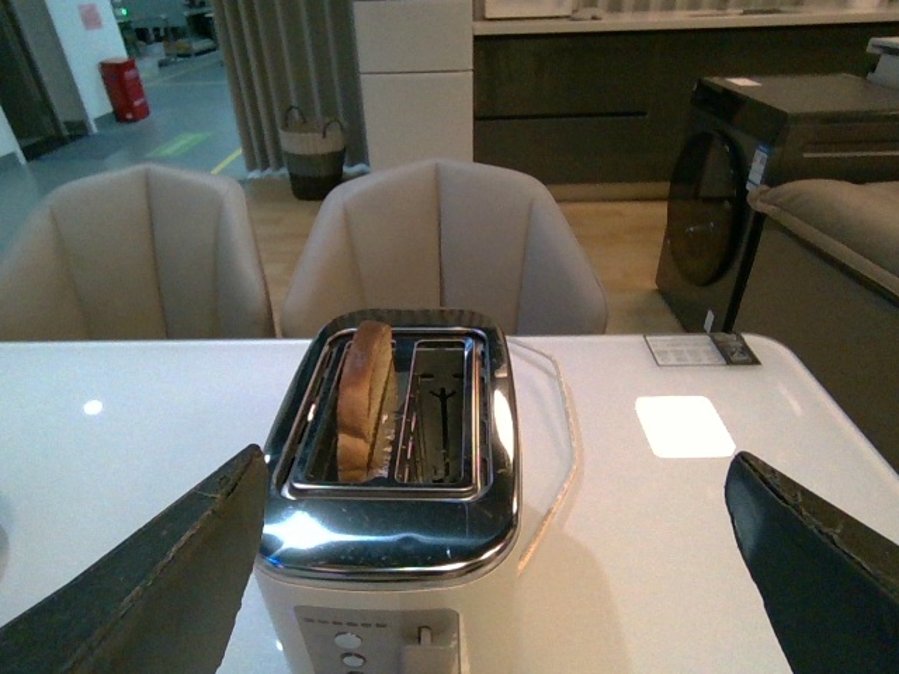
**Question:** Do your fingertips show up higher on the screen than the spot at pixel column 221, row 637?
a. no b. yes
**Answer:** b

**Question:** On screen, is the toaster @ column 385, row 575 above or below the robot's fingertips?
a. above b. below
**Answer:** b

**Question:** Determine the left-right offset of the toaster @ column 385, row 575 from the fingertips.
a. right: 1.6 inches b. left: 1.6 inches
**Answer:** b

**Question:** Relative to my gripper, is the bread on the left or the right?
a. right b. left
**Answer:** b

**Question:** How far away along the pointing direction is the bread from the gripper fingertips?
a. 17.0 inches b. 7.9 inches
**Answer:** b

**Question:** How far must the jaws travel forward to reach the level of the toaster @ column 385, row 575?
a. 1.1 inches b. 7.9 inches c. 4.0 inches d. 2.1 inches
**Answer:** c

